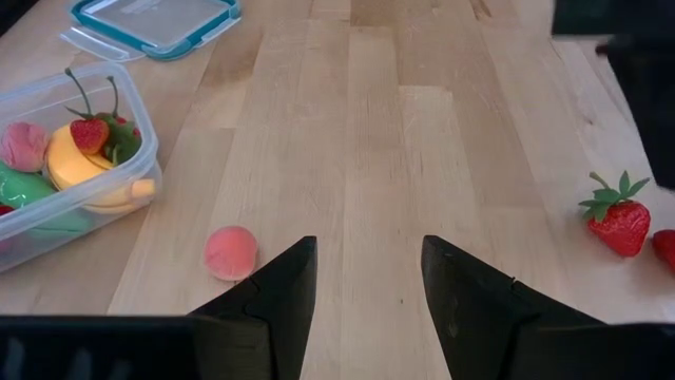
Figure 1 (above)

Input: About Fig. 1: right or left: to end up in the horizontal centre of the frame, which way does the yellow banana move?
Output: right
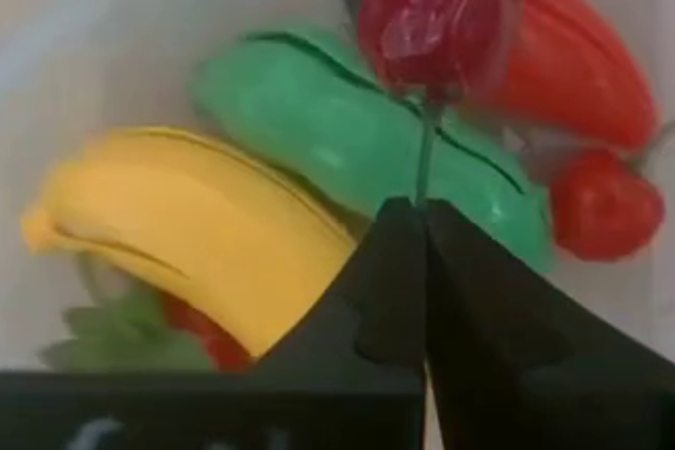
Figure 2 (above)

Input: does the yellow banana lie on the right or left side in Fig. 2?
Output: left
